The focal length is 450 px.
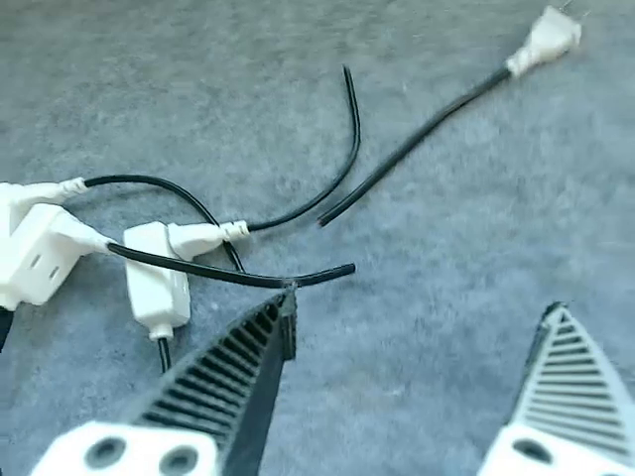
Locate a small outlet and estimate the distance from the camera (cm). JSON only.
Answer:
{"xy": [157, 283], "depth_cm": 20.9}

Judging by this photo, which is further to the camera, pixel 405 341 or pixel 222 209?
pixel 222 209

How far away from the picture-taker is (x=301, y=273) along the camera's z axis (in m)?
0.224

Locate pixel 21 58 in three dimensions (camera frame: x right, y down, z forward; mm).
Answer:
(-216, -133, 328)

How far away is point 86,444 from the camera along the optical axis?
0.238ft

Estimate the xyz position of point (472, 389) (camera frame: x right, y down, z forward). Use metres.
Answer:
(0.066, 0.063, 0.190)

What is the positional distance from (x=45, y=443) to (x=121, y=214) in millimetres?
123

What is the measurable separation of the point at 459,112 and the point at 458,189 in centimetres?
4.5

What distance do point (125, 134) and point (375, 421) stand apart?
0.222 meters

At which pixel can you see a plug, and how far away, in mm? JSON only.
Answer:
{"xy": [198, 238], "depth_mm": 222}

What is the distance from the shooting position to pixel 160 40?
0.995ft

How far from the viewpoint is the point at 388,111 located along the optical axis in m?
0.246

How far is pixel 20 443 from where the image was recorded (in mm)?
222

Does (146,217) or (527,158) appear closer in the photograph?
(527,158)

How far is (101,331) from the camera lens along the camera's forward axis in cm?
23.6

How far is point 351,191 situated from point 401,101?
59 millimetres

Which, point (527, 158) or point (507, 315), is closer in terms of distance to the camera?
point (507, 315)

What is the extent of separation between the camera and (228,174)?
0.254 m

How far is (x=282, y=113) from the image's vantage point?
261 mm
